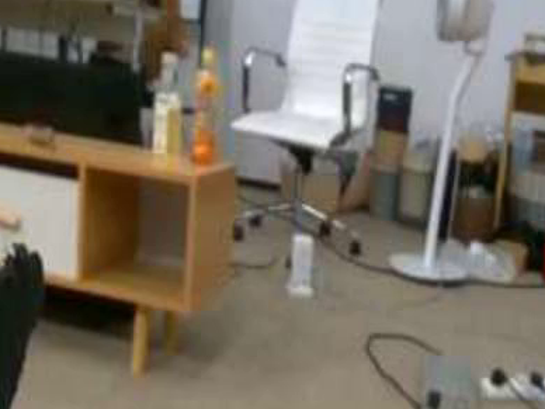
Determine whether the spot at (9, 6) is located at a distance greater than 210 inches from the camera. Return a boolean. False
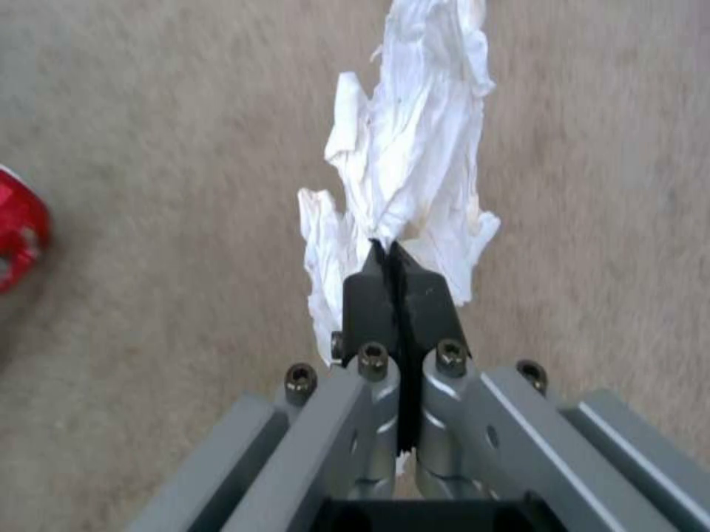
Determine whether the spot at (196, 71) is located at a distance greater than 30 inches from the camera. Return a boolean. False
